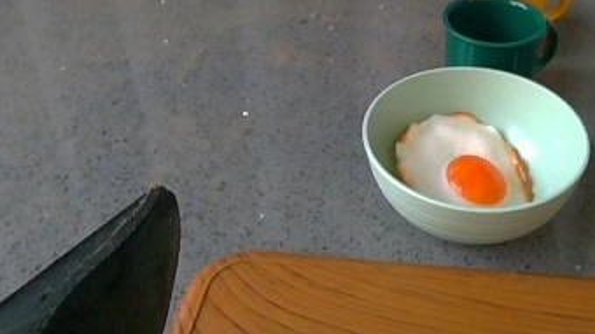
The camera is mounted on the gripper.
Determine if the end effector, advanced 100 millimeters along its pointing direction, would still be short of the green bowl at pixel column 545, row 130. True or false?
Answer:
true
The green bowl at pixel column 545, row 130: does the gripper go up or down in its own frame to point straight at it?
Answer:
down
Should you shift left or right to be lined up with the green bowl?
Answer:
right
